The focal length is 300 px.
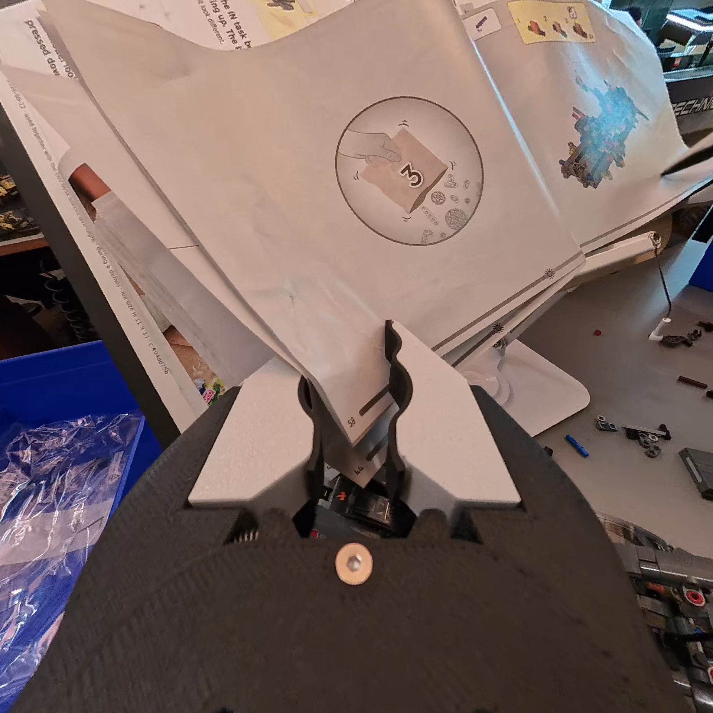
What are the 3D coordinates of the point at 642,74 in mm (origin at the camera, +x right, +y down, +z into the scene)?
(260, -256, 272)

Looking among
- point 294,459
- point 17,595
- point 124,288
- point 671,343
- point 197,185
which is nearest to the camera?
point 294,459

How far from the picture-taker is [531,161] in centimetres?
18.7

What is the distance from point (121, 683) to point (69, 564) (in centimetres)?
31.3

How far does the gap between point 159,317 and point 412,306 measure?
0.458 ft

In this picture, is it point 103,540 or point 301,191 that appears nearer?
point 103,540

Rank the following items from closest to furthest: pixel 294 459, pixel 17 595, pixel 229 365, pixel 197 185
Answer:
pixel 294 459 < pixel 197 185 < pixel 229 365 < pixel 17 595

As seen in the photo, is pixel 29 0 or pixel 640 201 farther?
pixel 640 201

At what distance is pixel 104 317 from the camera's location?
174 mm

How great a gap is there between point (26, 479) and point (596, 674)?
0.44 meters

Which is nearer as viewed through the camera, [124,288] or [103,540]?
[103,540]

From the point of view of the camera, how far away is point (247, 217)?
12.3 cm

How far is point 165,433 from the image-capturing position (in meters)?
0.18

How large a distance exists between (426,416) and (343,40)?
20.0 cm

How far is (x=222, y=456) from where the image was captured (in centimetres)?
7.2

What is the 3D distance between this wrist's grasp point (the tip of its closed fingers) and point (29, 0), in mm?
277

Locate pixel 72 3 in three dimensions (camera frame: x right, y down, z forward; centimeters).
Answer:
(-8.5, -10.5, 8.9)

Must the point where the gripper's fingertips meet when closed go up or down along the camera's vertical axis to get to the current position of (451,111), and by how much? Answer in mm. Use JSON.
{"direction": "up", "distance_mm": 125}

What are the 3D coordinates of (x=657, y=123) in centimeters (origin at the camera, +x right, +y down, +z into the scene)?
(27.4, -21.2, 27.2)

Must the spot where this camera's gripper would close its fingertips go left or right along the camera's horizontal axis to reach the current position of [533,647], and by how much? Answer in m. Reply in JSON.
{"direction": "right", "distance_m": 0.024}

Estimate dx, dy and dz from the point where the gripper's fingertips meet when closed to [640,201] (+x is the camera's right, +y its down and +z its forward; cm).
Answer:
(23.1, -11.1, 9.1)

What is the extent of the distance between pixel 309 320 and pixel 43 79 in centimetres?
10.4

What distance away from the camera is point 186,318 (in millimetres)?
132

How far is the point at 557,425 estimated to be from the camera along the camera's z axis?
32.0 centimetres

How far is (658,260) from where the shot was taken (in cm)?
55.2

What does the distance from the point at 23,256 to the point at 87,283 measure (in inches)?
67.05

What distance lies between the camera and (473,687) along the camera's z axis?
0.124 feet
